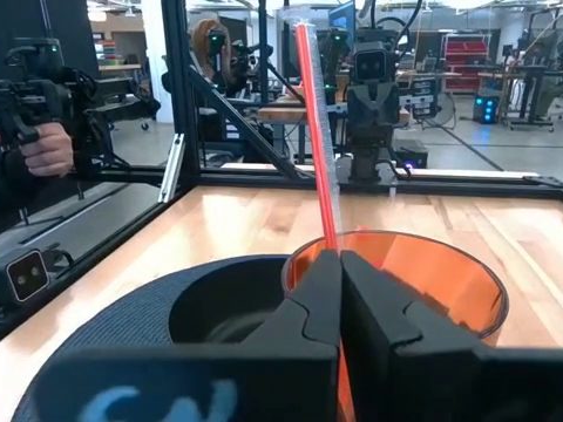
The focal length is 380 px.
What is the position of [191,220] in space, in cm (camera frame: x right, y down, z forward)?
(-14.1, 1.6, 61.3)

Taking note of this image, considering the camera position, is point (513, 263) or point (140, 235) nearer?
point (513, 263)

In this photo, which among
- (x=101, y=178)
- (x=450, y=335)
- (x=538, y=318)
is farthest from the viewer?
(x=101, y=178)

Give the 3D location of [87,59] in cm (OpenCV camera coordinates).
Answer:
(-154.9, -121.5, 312.3)

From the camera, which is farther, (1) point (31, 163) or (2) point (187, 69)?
(2) point (187, 69)

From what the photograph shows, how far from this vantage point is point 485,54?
4.554m

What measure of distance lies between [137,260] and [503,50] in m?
5.366

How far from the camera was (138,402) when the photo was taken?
0.035 metres

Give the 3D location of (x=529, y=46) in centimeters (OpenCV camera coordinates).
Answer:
(302.4, -201.0, 445.9)

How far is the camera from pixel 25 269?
0.390 meters

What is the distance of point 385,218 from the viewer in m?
0.608

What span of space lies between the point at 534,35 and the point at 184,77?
525.5 cm

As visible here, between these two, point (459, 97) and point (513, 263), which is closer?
point (513, 263)

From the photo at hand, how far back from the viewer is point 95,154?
2.670 ft

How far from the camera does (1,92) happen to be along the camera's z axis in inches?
21.98

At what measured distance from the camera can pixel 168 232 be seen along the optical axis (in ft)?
1.874

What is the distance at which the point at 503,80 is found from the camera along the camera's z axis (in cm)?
461.2

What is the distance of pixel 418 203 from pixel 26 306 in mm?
582

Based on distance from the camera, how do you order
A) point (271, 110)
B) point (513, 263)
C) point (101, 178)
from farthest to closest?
point (271, 110) → point (101, 178) → point (513, 263)

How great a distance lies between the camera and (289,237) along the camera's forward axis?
557 mm

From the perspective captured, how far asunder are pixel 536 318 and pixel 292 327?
1.346 feet

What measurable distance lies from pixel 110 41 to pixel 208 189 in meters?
4.671

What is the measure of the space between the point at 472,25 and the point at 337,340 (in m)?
5.467
